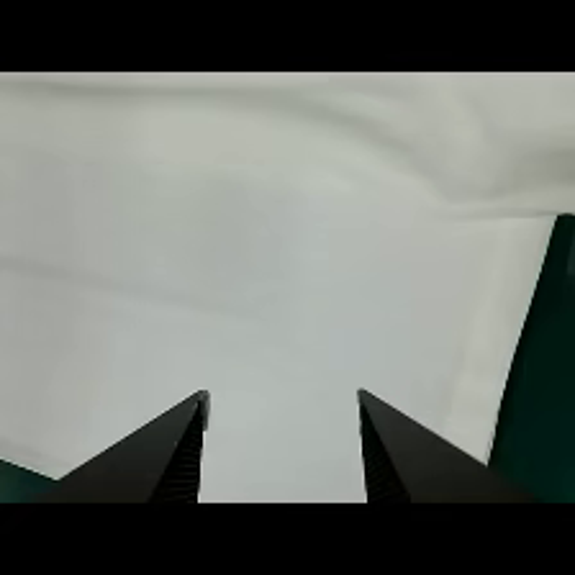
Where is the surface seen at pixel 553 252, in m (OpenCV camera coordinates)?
(0.132, -0.029, 0.257)

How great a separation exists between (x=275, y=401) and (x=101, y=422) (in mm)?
122

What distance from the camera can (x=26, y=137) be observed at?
1.091 ft

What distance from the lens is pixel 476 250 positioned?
26.7 cm

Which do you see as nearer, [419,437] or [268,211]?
[419,437]

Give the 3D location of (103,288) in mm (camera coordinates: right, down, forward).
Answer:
(-86, -18, 346)

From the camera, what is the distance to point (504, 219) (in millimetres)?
260

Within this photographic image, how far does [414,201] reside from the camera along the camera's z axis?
27.0 centimetres

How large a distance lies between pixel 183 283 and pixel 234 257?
0.116 feet

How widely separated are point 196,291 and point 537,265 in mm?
170

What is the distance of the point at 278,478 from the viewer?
0.343 meters

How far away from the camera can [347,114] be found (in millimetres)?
268

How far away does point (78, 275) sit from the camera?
13.77 inches

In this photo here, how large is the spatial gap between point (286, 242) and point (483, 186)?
0.312 feet

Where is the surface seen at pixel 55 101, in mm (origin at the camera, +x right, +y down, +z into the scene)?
(-105, -118, 319)

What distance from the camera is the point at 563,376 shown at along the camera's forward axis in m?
0.272

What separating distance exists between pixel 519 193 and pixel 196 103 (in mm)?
157

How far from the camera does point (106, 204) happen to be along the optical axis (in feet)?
1.076

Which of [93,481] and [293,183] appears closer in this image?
[93,481]

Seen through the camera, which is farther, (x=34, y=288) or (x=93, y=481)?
(x=34, y=288)

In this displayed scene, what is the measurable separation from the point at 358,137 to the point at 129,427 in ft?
0.725
